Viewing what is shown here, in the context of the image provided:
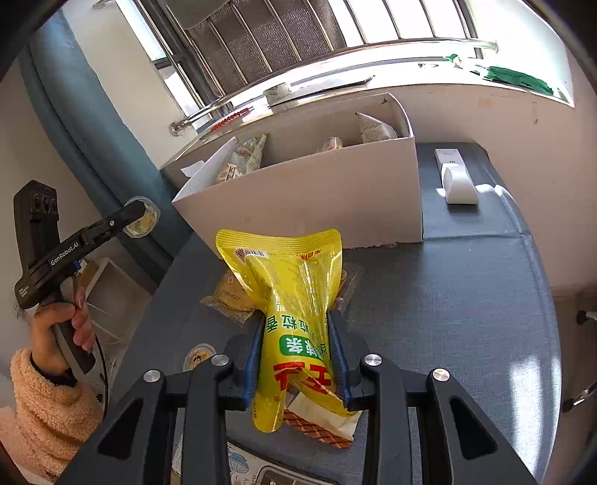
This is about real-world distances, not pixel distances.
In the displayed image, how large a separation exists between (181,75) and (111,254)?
87.8 cm

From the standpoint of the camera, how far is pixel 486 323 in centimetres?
13.9

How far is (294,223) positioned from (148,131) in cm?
77.1

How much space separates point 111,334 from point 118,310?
123mm

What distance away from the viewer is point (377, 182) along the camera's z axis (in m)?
0.18

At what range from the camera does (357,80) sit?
15.31 inches

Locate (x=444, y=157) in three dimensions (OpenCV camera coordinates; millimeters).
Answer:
(232, -155, 274)

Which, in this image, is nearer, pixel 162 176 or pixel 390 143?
pixel 390 143

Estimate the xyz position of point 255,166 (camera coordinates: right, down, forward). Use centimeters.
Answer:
(-6.1, -14.4, 34.0)

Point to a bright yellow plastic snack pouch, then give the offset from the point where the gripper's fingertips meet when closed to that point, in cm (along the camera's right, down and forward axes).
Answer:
(289, 283), offset (-0.3, -2.3, -0.9)

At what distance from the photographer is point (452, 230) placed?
21.3cm

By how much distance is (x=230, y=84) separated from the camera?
0.76 meters

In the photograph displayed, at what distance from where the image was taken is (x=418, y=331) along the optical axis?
16.8cm

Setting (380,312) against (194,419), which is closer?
(194,419)

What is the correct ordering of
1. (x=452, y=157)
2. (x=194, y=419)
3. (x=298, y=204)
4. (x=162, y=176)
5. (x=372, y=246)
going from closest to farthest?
(x=194, y=419) < (x=298, y=204) < (x=372, y=246) < (x=452, y=157) < (x=162, y=176)

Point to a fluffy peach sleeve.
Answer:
(44,406)

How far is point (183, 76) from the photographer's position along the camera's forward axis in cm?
70.8

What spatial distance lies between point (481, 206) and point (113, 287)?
122.0 cm

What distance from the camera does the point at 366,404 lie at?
0.208 ft
